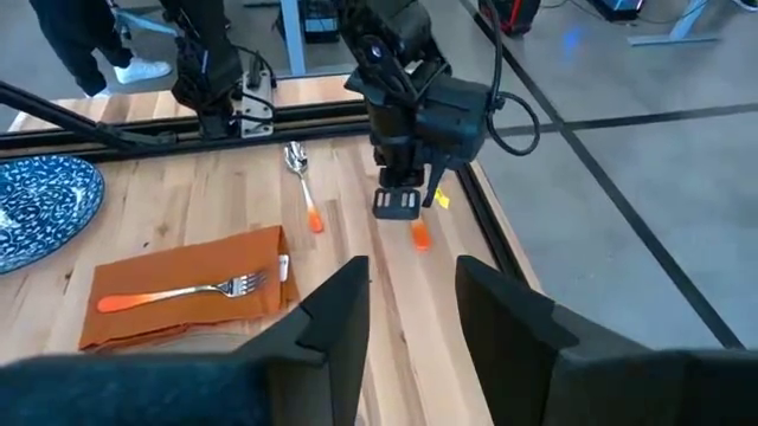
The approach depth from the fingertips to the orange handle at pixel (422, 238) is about 15.1 in.
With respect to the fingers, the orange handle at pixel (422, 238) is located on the right.
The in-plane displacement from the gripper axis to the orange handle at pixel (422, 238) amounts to 2.1 in right and 6.6 in down.
